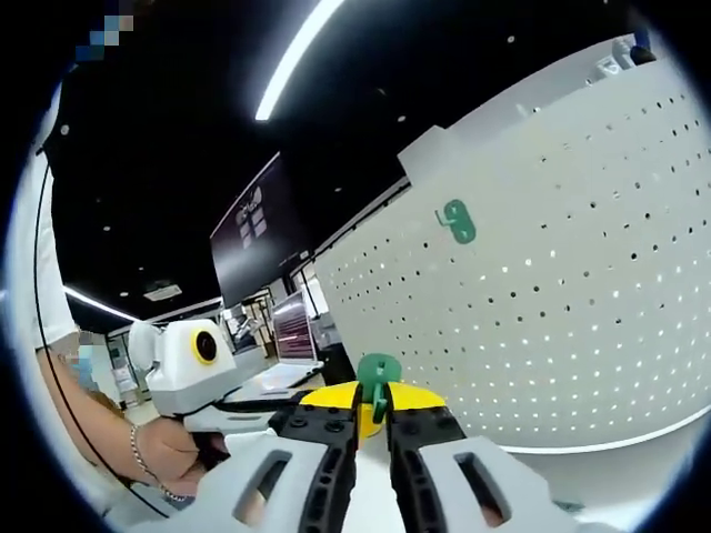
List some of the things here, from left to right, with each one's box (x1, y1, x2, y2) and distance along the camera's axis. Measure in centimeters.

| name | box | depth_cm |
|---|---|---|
| large black display screen | [211, 155, 308, 309] | 69.7 |
| laptop | [239, 291, 323, 395] | 76.6 |

